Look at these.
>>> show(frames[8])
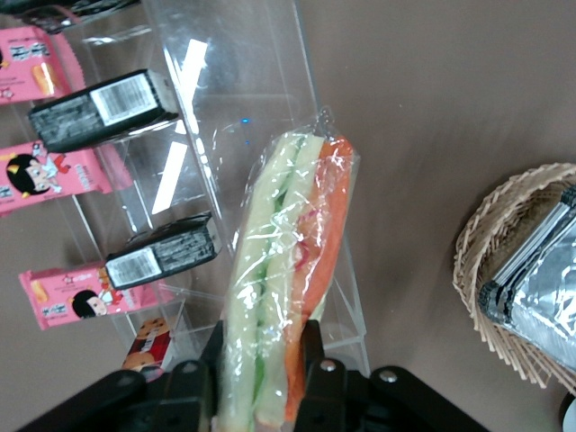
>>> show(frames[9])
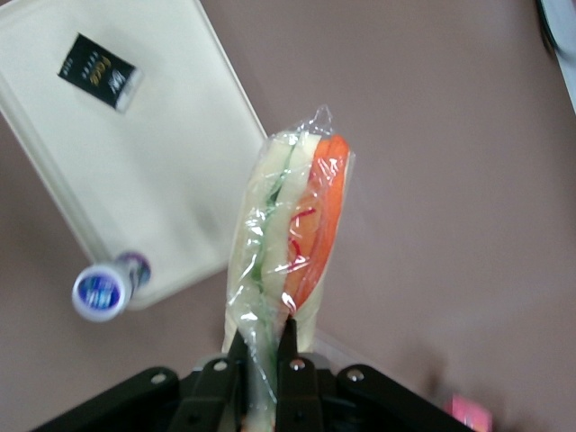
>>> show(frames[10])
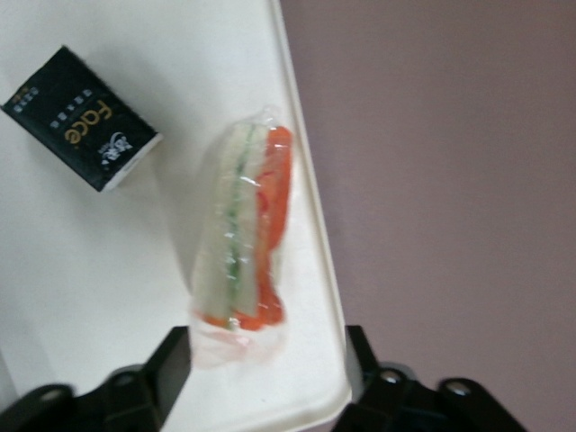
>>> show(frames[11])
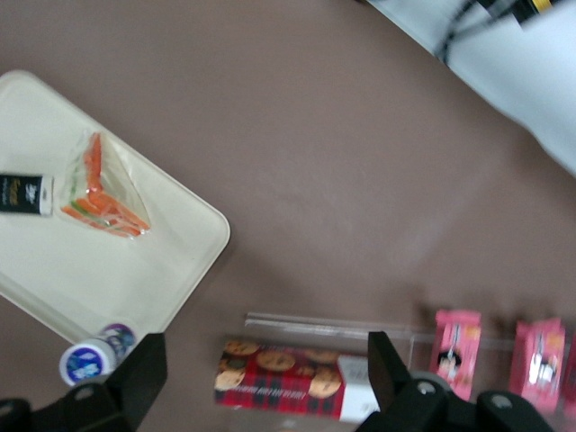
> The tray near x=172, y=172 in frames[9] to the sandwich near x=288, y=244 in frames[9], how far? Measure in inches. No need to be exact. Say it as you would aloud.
Thirteen inches
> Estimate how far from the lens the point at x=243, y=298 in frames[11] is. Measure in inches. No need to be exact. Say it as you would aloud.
Nineteen inches
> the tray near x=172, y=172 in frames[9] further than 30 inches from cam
No
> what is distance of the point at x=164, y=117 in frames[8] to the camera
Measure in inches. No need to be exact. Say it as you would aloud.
Nine inches
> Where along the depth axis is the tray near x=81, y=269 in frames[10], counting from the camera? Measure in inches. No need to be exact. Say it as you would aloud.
Ten inches
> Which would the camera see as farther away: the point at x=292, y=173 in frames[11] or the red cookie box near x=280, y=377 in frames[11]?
The point at x=292, y=173 in frames[11]
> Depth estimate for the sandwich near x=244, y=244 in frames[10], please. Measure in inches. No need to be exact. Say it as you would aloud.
Eight inches
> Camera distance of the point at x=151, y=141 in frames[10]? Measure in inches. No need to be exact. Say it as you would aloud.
Nine inches
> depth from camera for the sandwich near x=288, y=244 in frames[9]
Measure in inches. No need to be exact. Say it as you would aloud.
Six inches
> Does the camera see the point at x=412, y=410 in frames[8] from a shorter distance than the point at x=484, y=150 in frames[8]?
Yes
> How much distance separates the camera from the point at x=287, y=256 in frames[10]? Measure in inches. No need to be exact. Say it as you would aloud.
Eleven inches
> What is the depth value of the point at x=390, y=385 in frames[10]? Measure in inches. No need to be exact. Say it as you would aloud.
Four inches
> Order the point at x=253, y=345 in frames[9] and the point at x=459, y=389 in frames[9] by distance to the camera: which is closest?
The point at x=253, y=345 in frames[9]
